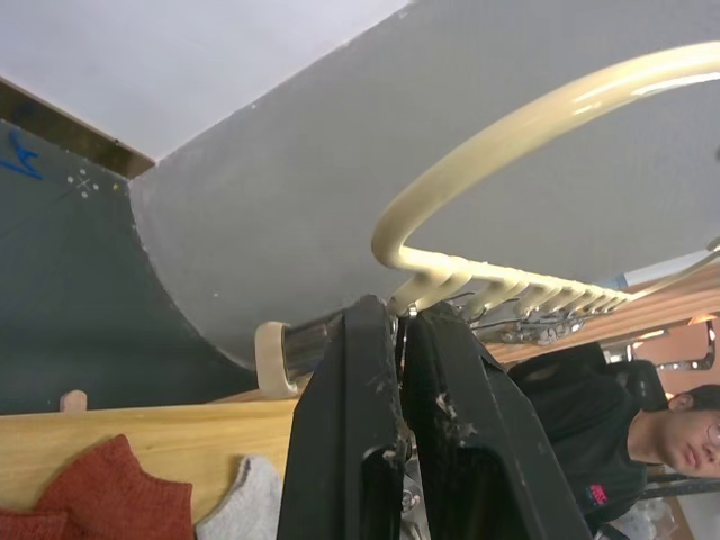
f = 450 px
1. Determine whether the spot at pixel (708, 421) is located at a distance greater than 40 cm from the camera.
yes
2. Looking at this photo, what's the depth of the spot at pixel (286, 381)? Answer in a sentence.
The spot at pixel (286, 381) appears at a camera distance of 10.5 cm.
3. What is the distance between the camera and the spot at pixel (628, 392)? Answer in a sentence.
The scene depth at the spot at pixel (628, 392) is 92.8 cm.
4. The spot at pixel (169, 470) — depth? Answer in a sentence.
The camera's distance to the spot at pixel (169, 470) comes out to 27.5 cm.
